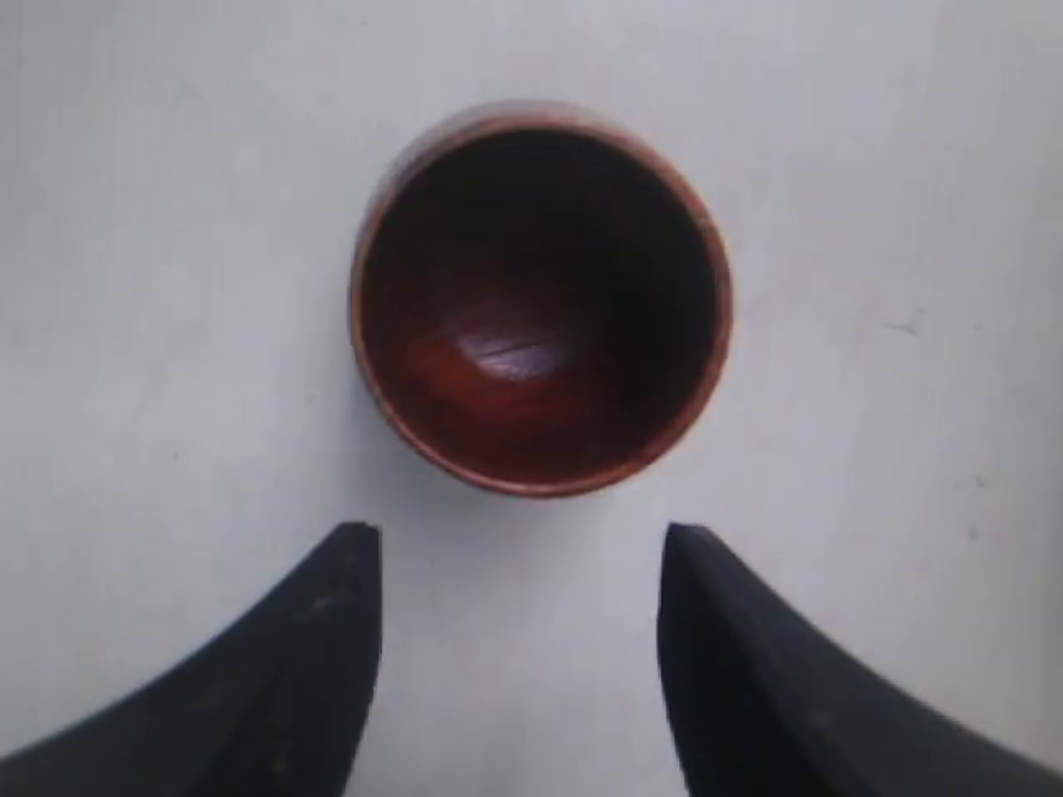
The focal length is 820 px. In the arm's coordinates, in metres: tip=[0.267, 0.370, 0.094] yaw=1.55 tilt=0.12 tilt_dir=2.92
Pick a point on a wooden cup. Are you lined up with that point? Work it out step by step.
Wooden cup: pixel (540, 306)
Spot straight below the gripper: (519, 489)
Error right in the image ≈ 0.006 m
Error up in the image ≈ 0.025 m
Image right, in the arm's axes = (cos(yaw), sin(yaw)) = (cos(1.55), sin(1.55)) = (0.021, 1.000)
Image up, in the arm's axes = (-sin(yaw), cos(yaw)) = (-1.000, 0.021)
Move = error right × image right + error up × image up = 0.006 × (0.021, 1.000) + 0.025 × (-1.000, 0.021) = (-0.025, 0.007) m
New position = tip + move = (0.267, 0.370) + (-0.025, 0.007) = (0.242, 0.377) m
Distance to move = √((-0.025)² + 0.007²) = 0.026 m
Lined up (within 0.02 m)? 0.026 ≥ 0.02, so no
